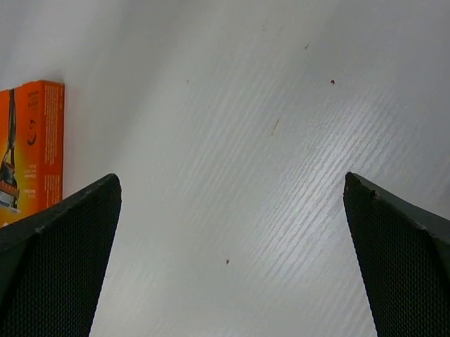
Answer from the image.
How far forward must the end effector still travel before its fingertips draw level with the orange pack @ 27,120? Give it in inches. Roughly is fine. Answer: Something like 7 inches.
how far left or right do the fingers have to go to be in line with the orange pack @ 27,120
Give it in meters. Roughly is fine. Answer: From here, 0.20 meters left.
